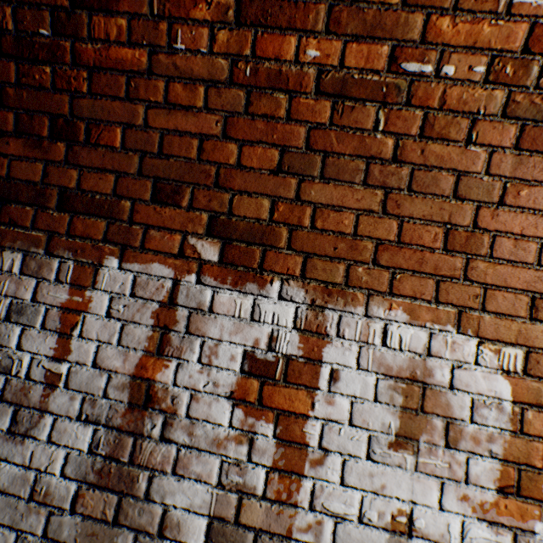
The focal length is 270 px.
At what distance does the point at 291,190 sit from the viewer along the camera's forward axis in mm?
1009

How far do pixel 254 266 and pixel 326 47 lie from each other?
792 millimetres

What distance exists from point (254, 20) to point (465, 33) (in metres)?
0.69

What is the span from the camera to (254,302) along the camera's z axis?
100 cm

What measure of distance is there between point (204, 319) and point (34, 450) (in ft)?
2.46

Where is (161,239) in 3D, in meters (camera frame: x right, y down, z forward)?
(-0.42, -0.12, 1.05)

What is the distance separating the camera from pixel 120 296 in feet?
3.40

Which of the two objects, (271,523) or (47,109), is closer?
(271,523)

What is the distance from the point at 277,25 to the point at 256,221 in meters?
0.67

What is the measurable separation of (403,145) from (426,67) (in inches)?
9.7

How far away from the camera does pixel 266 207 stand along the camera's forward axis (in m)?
1.02

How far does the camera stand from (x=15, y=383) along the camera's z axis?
3.31ft

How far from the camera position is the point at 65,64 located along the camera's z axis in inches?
41.4

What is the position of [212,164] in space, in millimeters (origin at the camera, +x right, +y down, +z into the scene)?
(-225, -410, 1036)

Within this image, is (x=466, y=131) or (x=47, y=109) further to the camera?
(x=47, y=109)

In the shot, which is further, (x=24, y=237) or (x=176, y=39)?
(x=24, y=237)

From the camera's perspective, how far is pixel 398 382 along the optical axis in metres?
0.93

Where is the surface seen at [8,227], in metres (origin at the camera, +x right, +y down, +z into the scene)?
(-1.07, -0.18, 1.10)

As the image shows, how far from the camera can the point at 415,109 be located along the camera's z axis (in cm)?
93

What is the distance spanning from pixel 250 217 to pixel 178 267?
1.09 feet

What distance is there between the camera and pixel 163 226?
1050mm
